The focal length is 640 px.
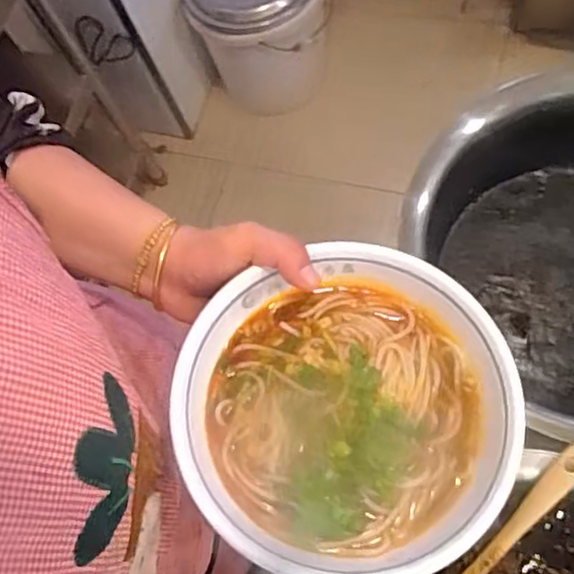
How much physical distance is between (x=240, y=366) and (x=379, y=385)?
0.287 ft

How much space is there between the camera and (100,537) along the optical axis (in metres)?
0.278

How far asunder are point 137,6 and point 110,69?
0.147m

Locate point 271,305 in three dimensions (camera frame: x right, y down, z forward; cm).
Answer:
(-1.0, 1.2, 42.7)

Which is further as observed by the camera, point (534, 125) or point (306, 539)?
point (534, 125)

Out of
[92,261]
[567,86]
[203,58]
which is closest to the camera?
[92,261]

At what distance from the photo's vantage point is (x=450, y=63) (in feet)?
5.354

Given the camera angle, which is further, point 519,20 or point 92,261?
point 519,20

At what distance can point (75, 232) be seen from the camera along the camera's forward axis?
0.412 meters

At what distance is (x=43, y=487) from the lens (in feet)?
0.817

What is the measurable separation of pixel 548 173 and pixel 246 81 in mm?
1080

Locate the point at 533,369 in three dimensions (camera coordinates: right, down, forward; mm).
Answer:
(224, 75, 599)

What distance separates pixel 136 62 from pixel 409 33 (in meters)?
0.699

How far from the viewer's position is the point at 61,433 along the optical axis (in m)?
0.258

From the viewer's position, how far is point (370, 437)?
1.242ft

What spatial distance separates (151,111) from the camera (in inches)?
59.60

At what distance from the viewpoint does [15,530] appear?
9.34 inches

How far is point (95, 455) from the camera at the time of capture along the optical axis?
0.275 m

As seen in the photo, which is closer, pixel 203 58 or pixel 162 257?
pixel 162 257

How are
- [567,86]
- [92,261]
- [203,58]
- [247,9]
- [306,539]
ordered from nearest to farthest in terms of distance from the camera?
1. [306,539]
2. [92,261]
3. [567,86]
4. [247,9]
5. [203,58]

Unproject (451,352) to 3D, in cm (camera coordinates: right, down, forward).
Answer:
(10.2, 4.1, 40.8)

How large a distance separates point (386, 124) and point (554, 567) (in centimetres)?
121.5

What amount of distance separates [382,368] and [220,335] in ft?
0.334
